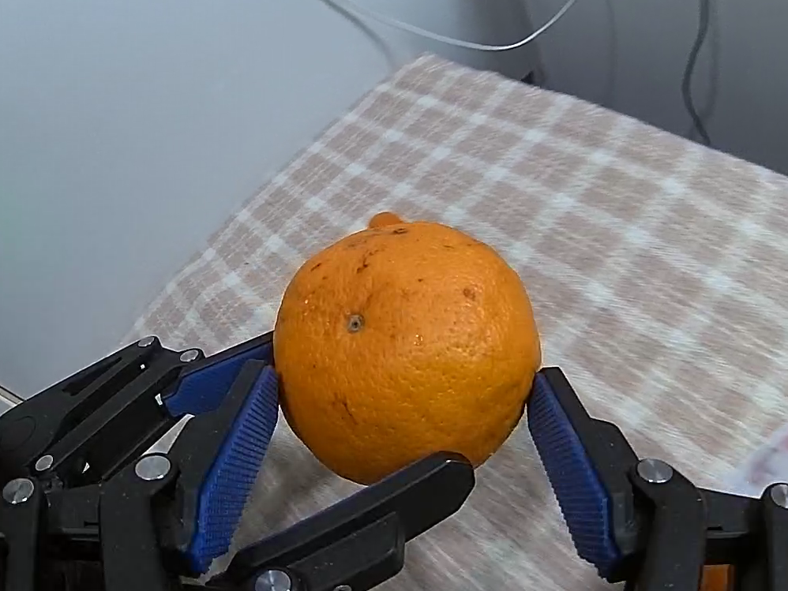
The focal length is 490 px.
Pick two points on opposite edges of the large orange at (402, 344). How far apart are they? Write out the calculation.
Actual span ≈ 6.6 cm
Endpoints: (274, 364), (534, 324)
Apparent span = √((534 - 274)² + (364 - 324)²) = 263 px
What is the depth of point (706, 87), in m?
0.386
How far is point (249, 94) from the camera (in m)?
0.346
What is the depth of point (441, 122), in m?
0.342
